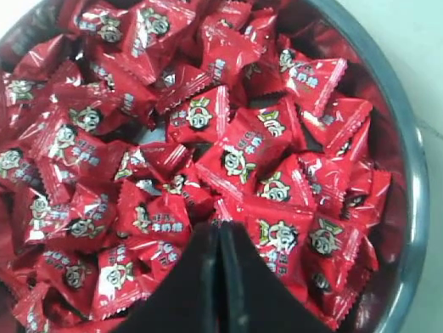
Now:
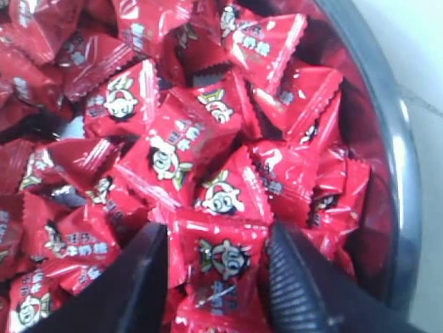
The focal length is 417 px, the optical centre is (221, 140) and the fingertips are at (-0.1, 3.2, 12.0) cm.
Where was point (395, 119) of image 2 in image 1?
[411, 140]
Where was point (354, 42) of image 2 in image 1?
[383, 81]
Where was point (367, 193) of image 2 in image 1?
[387, 196]
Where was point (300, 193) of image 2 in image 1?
[336, 193]
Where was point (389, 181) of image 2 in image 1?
[405, 186]
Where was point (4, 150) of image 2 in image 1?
[107, 148]
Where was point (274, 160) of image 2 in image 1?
[316, 167]
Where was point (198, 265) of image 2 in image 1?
[257, 239]
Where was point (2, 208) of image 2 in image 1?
[104, 192]
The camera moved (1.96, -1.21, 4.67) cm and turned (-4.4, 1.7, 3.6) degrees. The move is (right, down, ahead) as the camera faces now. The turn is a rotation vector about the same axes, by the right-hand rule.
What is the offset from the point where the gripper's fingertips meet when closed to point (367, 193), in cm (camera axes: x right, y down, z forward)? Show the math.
In image 1: (387, 196)
Lens distortion: small
Without the rotation = (387, 196) rotated by (4.4, -1.7, -3.6) degrees = (374, 153)
Disparity in y = 153 - 193 = -40 px
Pixels from centre = 153 - 140 = 13 px
Depth = (focal length * move down - pixels from centre * move ahead) / disparity = (417 * (-1.21) - 13 * 4.67) / (-40) = (-504.57 - 60.71) / (-40) = -565.28 / (-40) = 14.1 cm
Right of the camera = (x - centre x) * depth / focal length = (367 - 221) * 14.1 / 417 = 4.9 cm
Down from the camera = (y - centre y) * depth / focal length = (193 - 140) * 14.1 / 417 = 1.8 cm
Offset = (right, down, depth) - fingertips = (4.9, 1.8, 14.1) - (-0.1, 3.2, 12.0) = (5.0, -1.4, 2.1) cm
Would closing now pinch that exact spot? no
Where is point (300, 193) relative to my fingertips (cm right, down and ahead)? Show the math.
In image 1: (336, 193)
Lens distortion: small
Without the rotation = (336, 193) rotated by (4.4, -1.7, -3.6) degrees = (324, 154)
Disparity in y = 154 - 193 = -39 px
Pixels from centre = 154 - 140 = 14 px
Depth = (focal length * move down - pixels from centre * move ahead) / disparity = (417 * (-1.21) - 14 * 4.67) / (-39) = (-504.57 - 65.38) / (-39) = -569.95 / (-39) = 14.6 cm
Right of the camera = (x - centre x) * depth / focal length = (300 - 221) * 14.6 / 417 = 2.8 cm
Down from the camera = (y - centre y) * depth / focal length = (193 - 140) * 14.6 / 417 = 1.9 cm
Offset = (right, down, depth) - fingertips = (2.8, 1.9, 14.6) - (-0.1, 3.2, 12.0) = (2.9, -1.3, 2.6) cm
Would closing now pinch that exact spot? no
